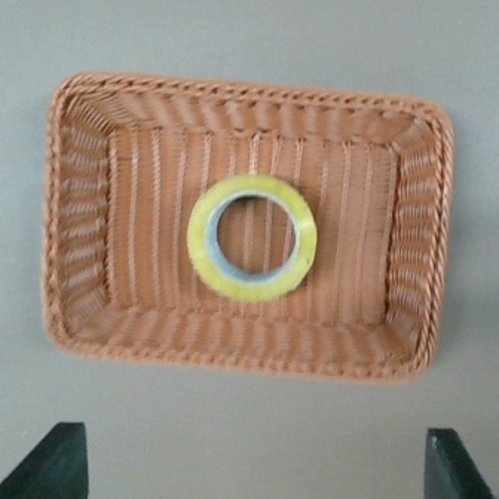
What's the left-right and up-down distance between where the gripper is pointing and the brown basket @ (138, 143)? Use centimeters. left: 13.7 cm and up: 12.2 cm
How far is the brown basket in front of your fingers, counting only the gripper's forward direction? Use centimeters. 39.1 cm
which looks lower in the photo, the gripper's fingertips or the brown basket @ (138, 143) the gripper's fingertips
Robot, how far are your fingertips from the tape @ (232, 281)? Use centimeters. 35.8 cm
